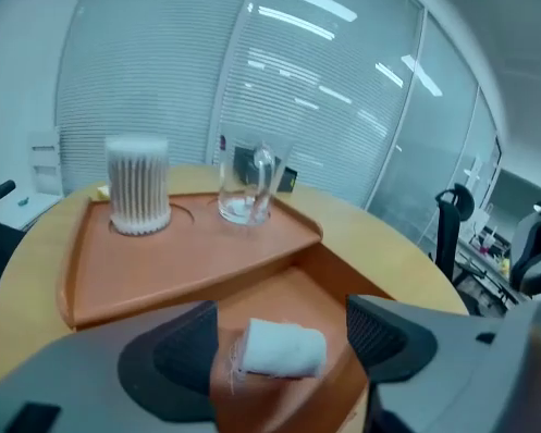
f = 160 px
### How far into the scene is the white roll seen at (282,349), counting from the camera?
9.3 cm

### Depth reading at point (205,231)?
15.6 cm

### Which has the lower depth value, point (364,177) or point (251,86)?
Point (251,86)

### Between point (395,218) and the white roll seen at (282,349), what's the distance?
156.4 cm

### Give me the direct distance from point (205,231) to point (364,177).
111.7 cm

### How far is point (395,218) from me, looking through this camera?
121.2 cm

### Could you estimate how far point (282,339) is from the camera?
9.9 cm

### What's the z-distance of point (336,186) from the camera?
98.9 cm

